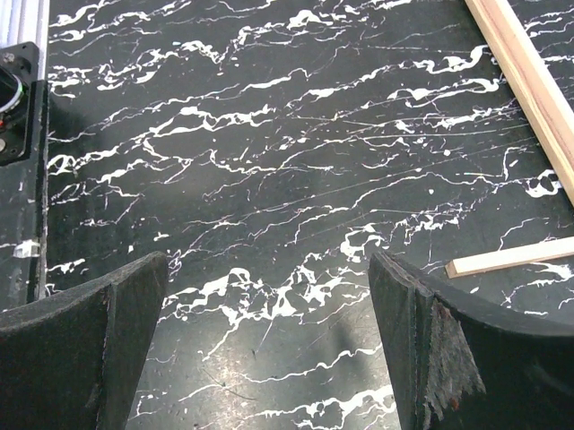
1. If I'm looking through this camera, how far away is the surface at (281, 150)?
393 millimetres
2. Answer this for the image: the surface at (173, 253) closer to the camera than the surface at (459, 294)?
no
3. How far is the surface at (148, 166) from where the picture was taken?
407 millimetres
4. Camera distance of the surface at (354, 142)?
384 millimetres
5. Looking at this photo, what's the depth of the surface at (406, 71)?
410 millimetres
6. Please tell me the depth of the surface at (273, 374) as seen from the camera.
311 millimetres
7. Give me the direct distance from the surface at (281, 150) to the surface at (148, 166).
155 millimetres
